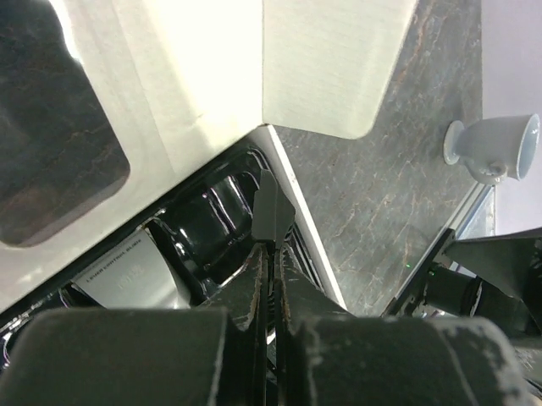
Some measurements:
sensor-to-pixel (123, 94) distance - 0.102 m
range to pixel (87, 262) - 0.138 m
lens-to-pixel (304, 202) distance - 0.208 m
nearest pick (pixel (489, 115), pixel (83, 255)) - Pixel (83, 255)
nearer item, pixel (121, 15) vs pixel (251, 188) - Pixel (121, 15)
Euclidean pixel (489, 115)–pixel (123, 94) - 0.629 m
